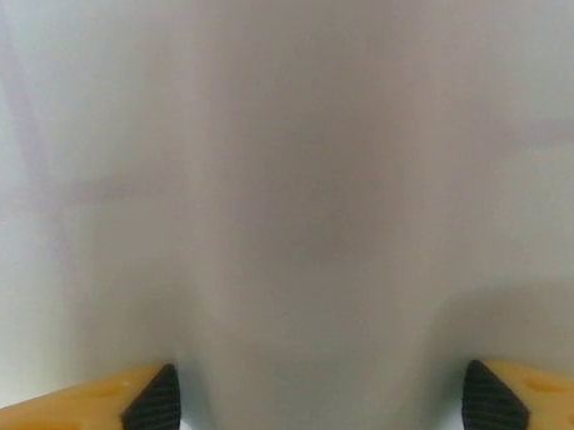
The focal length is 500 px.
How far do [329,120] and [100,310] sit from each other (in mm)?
54

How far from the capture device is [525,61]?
7.4cm

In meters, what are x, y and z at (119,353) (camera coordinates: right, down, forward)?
(-0.032, 0.026, 0.095)

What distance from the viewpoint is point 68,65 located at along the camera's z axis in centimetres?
8.0

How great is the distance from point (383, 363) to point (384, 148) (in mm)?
40

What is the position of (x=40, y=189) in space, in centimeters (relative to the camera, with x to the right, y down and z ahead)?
(-4.2, -0.4, 8.7)

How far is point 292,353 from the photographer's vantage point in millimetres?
92

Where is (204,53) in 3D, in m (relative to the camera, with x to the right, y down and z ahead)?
(-0.013, -0.025, 0.078)

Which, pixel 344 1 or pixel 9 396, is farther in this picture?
pixel 9 396

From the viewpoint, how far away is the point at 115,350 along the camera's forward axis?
95 millimetres

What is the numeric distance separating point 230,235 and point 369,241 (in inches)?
0.94

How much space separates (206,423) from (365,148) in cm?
6.2

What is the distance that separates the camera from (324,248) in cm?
8.6

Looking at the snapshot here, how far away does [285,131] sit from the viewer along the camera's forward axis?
8.0cm

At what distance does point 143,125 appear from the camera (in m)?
0.082

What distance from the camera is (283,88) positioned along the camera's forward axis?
0.078 metres

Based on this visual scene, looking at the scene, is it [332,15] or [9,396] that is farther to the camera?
[9,396]

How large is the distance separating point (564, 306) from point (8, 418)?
0.299 ft

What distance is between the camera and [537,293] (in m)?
0.085

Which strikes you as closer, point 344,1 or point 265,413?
point 344,1

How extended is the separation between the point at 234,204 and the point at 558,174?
0.054 metres
